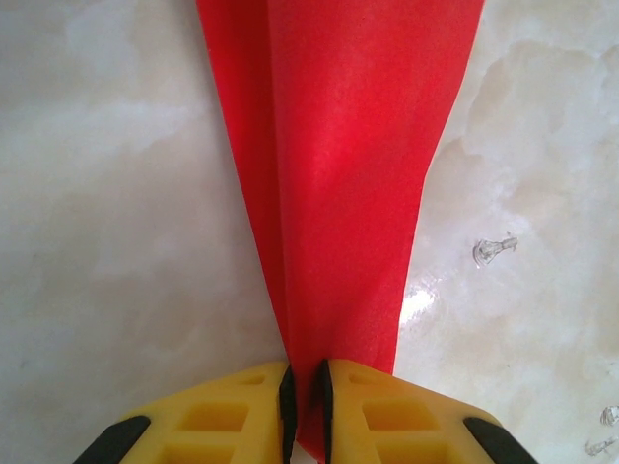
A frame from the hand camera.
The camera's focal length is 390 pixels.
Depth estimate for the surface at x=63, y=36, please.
0.075 metres, roughly.
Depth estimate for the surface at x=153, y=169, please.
0.081 metres, roughly.
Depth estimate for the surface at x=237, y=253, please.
0.087 metres, roughly.
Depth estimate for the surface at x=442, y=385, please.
0.104 metres, roughly.
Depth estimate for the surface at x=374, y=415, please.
0.071 metres, roughly.
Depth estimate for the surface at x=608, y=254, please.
0.117 metres, roughly.
